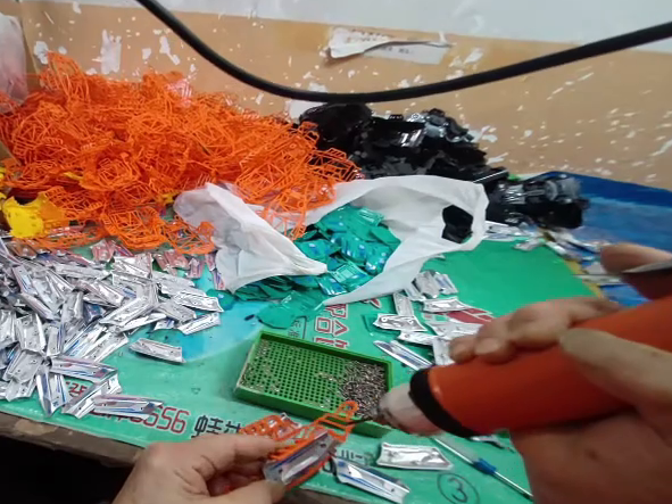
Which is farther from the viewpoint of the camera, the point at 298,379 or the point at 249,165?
the point at 249,165

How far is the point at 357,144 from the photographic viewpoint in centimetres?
74.5

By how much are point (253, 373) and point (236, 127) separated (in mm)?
509

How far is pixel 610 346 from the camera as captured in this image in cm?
14.7

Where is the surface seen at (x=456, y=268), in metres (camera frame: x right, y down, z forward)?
(0.169, 0.037, 0.662)

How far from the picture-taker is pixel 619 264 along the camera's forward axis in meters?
0.18

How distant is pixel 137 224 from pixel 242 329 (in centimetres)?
28.3

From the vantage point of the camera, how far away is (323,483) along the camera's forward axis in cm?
28.0

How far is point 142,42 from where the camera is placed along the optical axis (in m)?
0.73

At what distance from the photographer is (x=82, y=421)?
0.24 metres

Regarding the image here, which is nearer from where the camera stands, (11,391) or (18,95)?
(11,391)

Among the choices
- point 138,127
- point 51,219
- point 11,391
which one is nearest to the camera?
point 11,391

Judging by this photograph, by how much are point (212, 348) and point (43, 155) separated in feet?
1.60

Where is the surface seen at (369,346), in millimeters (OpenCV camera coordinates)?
(33, 143, 438)

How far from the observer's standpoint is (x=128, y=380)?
29.6 cm

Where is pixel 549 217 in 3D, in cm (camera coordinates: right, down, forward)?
(36.1, -7.8, 86.4)

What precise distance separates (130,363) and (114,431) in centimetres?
8.6

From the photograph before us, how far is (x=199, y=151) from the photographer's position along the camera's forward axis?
22.99 inches

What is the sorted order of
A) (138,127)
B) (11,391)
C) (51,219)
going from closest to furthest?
1. (11,391)
2. (51,219)
3. (138,127)

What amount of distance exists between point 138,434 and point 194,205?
42.8 cm

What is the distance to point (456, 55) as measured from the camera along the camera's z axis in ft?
2.68

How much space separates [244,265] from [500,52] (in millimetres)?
711
